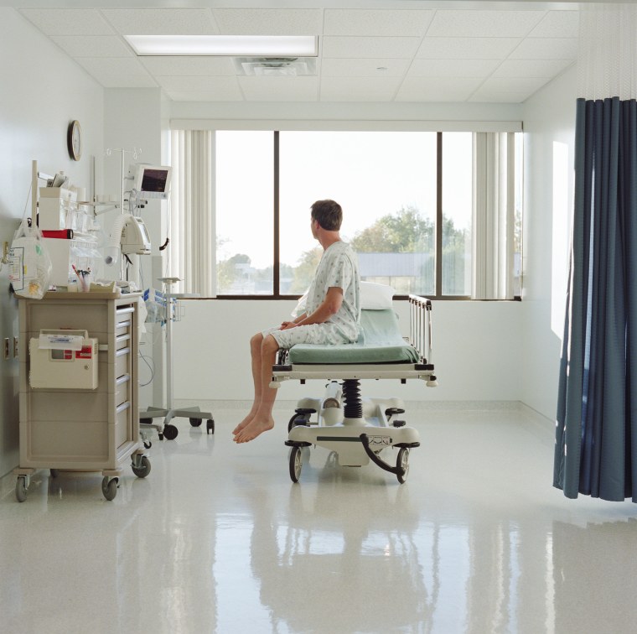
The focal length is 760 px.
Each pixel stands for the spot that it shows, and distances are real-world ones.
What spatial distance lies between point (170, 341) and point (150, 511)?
2054 millimetres

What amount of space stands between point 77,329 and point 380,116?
3651mm

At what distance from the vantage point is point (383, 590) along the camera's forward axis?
8.87ft

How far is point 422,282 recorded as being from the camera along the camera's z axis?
6672mm

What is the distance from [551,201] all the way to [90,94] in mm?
3519

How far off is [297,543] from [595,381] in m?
1.56

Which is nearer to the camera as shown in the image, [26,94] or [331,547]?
[331,547]

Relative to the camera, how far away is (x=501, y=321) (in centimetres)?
653

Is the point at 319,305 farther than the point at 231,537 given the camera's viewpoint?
Yes

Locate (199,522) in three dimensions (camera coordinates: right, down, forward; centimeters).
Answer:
(-55, 94, 349)

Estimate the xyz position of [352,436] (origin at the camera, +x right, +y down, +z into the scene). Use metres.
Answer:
(0.19, 0.66, 4.21)

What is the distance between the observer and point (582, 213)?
3.53 metres

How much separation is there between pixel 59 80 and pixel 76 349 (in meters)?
2.16

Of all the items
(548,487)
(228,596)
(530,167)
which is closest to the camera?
(228,596)

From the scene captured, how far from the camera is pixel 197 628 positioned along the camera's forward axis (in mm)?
2402

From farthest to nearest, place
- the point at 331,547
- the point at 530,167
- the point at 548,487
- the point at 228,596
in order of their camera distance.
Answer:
the point at 530,167, the point at 548,487, the point at 331,547, the point at 228,596

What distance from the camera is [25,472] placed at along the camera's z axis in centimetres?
379

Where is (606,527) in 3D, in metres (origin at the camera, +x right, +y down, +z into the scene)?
(1.30, 0.95, 3.43)

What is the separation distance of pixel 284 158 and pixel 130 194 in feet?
6.08

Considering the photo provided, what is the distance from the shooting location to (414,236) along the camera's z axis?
6.68 metres

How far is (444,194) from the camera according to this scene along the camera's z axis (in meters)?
6.64

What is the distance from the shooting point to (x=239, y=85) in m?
5.92

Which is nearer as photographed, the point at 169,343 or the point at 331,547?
the point at 331,547
